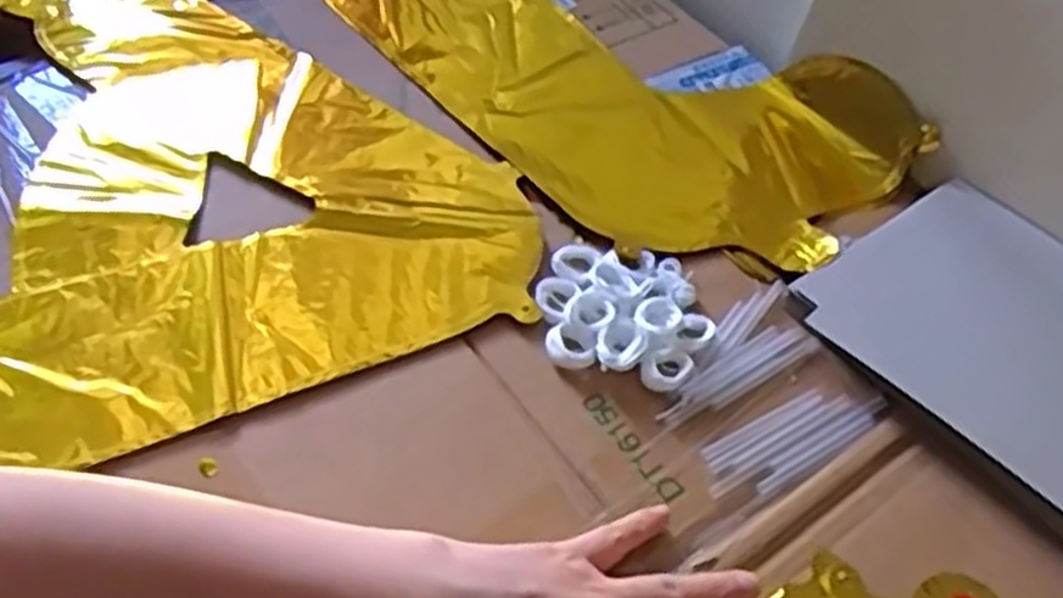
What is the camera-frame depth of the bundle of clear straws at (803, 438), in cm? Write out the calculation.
Edge pixels: (710, 490), (881, 398)
Real size across the view ≈ 9.6 cm
Size in the image = √((881 − 710)² + (490 − 398)²) = 194 px
Focal length ≈ 980 px
Distance from the camera = focal length × real size ÷ size in the image = 980 × 9.6 ÷ 194 = 48.5 cm
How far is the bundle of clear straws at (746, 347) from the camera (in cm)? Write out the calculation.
Edge pixels: (658, 422), (804, 331)
Real size across the view ≈ 9.0 cm
Size in the image = √((804 − 658)² + (422 − 331)²) = 172 px
Distance from the camera = focal length × real size ÷ size in the image = 980 × 9.0 ÷ 172 = 51.3 cm
